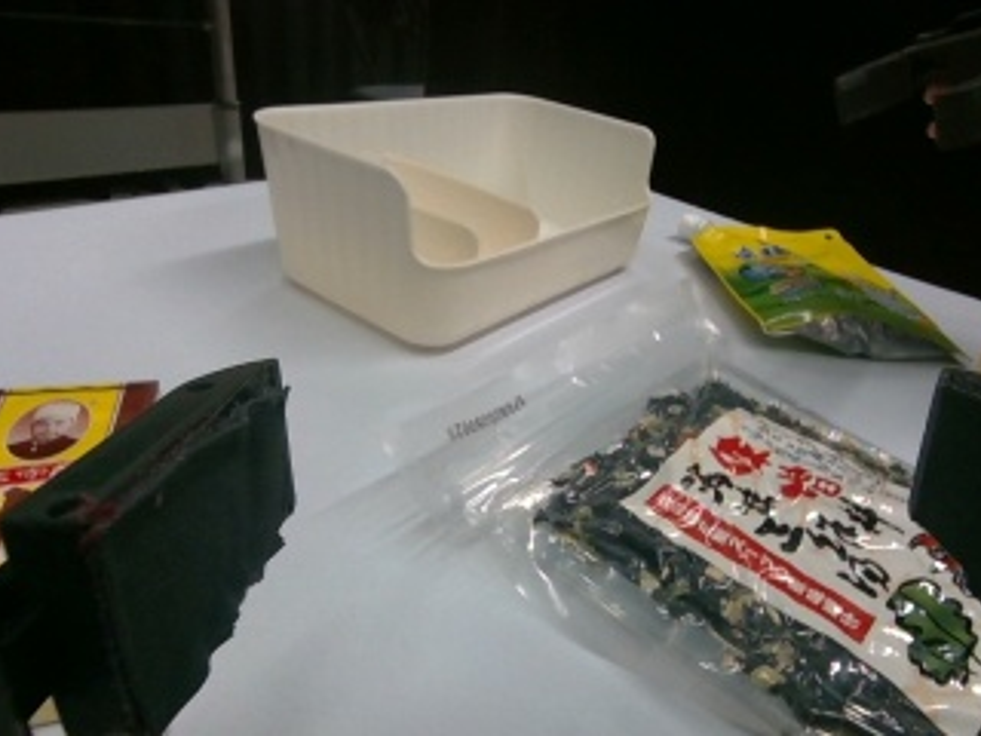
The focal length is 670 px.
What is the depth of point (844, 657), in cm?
18.9
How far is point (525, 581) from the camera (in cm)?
22.3
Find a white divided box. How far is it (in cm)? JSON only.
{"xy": [461, 203], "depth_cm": 38.9}
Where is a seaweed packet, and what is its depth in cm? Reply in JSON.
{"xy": [813, 292], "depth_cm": 41.3}
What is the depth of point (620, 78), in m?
1.093
